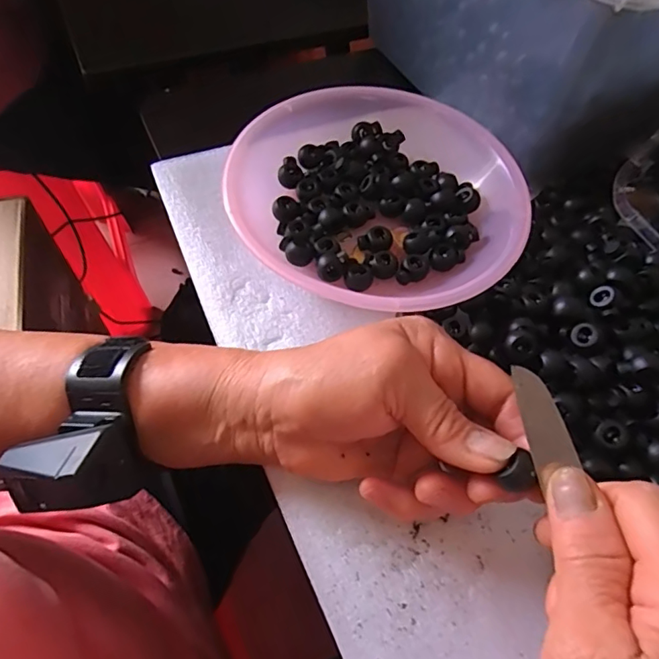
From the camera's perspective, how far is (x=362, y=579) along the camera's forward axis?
0.772 feet

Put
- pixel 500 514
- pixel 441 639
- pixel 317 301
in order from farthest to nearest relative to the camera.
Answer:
pixel 317 301, pixel 500 514, pixel 441 639

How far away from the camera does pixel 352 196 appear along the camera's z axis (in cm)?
34.5

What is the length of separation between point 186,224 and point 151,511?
241mm

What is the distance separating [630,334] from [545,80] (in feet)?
0.528

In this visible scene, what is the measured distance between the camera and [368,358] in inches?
8.22

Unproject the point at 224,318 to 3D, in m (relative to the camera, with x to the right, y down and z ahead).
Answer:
(-0.065, -0.007, 0.309)

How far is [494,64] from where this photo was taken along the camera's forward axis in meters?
0.344

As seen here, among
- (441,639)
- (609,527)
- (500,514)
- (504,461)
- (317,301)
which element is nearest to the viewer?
(609,527)

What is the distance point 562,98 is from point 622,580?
0.270 metres

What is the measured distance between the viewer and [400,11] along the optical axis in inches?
16.48

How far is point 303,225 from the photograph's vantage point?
13.05 inches

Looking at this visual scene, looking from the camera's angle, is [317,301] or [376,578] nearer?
[376,578]

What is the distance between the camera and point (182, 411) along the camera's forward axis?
9.51 inches

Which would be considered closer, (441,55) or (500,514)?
(500,514)

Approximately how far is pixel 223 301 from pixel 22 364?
11.3 cm

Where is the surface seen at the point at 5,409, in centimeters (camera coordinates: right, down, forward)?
(-16.6, 4.1, 25.7)

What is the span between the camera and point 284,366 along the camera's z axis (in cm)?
22.5

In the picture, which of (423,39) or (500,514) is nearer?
(500,514)

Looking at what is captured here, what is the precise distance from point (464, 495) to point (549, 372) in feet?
0.325

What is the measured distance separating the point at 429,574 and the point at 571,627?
0.093 m

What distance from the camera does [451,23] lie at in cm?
36.0

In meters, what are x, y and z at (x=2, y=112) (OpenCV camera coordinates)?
(-0.426, -0.282, 0.653)
